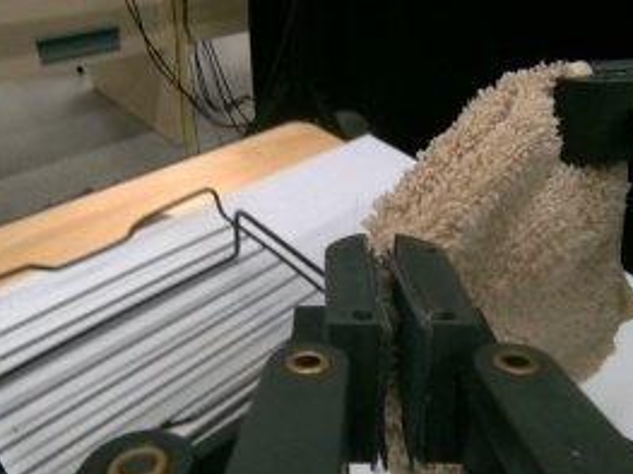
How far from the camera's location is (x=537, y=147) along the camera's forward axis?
144 mm

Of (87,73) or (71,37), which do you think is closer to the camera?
(71,37)

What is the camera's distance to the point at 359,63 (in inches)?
60.80

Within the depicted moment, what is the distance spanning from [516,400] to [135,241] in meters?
0.393

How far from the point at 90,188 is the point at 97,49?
37.9 centimetres

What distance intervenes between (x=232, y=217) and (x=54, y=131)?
1553mm

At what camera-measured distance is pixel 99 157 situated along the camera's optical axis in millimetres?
1645

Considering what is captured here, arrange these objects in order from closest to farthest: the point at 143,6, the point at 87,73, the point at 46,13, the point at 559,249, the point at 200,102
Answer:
the point at 559,249, the point at 46,13, the point at 143,6, the point at 200,102, the point at 87,73

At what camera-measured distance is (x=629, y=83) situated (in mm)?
138

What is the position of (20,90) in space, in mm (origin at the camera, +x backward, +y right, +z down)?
(-1946, -1086, -538)

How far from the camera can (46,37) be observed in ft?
4.274

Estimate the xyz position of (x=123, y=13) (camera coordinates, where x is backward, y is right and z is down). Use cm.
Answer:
(-140.5, -50.9, -59.2)

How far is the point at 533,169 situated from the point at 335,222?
311mm

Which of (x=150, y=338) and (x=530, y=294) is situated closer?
(x=530, y=294)

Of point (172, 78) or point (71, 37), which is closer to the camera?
point (71, 37)

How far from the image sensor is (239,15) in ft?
5.420

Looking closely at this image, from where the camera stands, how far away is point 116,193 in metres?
0.492

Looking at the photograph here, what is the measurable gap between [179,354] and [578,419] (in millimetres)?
309

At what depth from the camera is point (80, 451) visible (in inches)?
10.83

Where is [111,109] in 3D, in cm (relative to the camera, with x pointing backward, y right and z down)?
(-189.7, -73.2, -45.6)

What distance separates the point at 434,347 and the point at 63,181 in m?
1.647

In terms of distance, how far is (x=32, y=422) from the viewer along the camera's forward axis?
0.286m

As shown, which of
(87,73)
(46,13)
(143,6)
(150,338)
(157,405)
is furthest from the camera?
(87,73)
